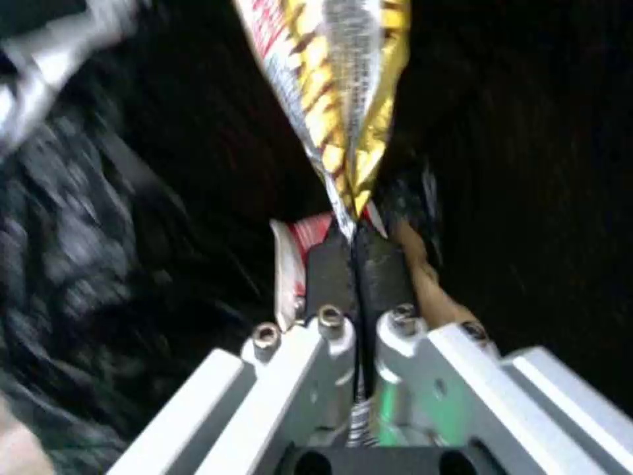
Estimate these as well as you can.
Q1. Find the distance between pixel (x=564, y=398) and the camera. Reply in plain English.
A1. Pixel (x=564, y=398) lies at roughly 0.07 m from the camera.

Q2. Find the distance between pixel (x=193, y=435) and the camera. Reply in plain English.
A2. Pixel (x=193, y=435) lies at roughly 0.06 m from the camera.

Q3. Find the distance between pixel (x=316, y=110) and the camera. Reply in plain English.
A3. Pixel (x=316, y=110) lies at roughly 0.11 m from the camera.

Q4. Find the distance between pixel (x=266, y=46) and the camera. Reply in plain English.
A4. Pixel (x=266, y=46) lies at roughly 0.12 m from the camera.

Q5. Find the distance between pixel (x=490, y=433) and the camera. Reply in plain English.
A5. Pixel (x=490, y=433) lies at roughly 0.06 m from the camera.

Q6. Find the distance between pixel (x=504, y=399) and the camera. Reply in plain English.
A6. Pixel (x=504, y=399) lies at roughly 0.06 m from the camera.

